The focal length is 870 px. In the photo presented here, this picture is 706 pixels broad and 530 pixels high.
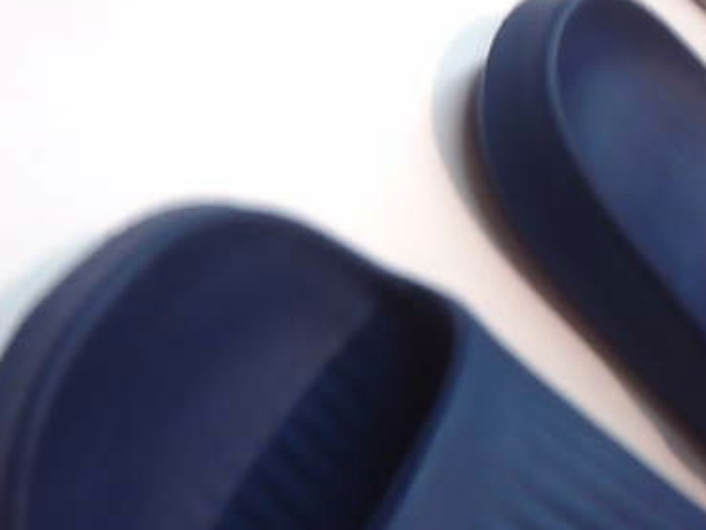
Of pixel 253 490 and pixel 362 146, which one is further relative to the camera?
pixel 362 146

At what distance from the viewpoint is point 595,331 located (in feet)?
0.788

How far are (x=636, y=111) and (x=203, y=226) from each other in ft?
0.464

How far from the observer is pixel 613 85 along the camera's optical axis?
0.794 ft

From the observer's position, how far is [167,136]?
19.1cm

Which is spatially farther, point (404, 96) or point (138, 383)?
point (404, 96)

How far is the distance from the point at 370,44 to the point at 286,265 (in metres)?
0.088

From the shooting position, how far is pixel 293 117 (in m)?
0.211

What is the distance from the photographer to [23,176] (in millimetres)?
171

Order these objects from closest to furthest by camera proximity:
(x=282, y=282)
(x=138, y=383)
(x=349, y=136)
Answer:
(x=138, y=383) → (x=282, y=282) → (x=349, y=136)

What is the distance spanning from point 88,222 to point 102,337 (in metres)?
0.037

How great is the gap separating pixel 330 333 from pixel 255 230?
25 millimetres

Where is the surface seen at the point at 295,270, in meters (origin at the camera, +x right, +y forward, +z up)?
(-0.011, 0.172, -0.001)

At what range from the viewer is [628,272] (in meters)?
0.220

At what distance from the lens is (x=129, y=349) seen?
0.149 metres

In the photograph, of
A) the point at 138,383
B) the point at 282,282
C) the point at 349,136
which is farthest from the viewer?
the point at 349,136

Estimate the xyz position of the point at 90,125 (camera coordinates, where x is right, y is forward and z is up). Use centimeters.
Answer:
(-5.3, 18.2, 2.8)

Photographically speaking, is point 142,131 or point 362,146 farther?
point 362,146

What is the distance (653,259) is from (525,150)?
4.4 centimetres

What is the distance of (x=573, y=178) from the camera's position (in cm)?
21.5

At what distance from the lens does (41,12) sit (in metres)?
0.186

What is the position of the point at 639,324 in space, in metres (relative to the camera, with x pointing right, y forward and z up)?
(0.076, 0.225, -0.016)

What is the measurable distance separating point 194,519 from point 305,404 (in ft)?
0.100
